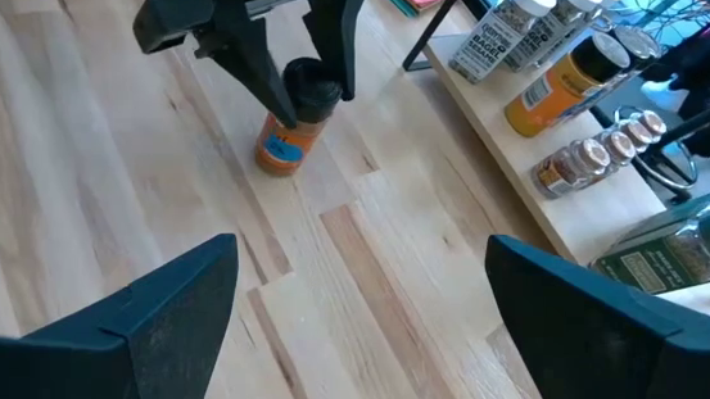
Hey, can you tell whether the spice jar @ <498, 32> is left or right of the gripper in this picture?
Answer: right
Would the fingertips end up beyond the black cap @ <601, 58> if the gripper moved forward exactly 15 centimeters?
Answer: no
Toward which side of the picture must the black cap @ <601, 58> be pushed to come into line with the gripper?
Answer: left
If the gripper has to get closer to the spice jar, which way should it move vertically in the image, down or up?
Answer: up
